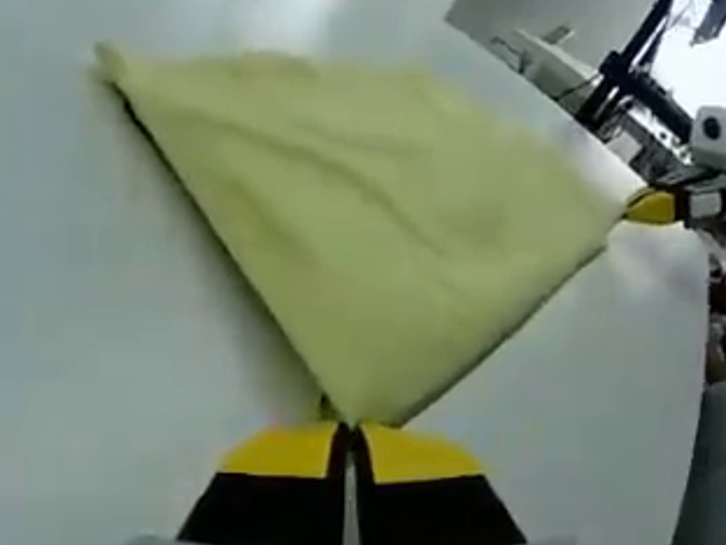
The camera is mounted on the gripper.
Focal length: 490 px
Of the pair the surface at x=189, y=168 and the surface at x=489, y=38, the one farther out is the surface at x=489, y=38.
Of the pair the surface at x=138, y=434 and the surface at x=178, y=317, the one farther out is the surface at x=178, y=317.
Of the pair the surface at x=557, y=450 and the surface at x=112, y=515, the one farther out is the surface at x=557, y=450.
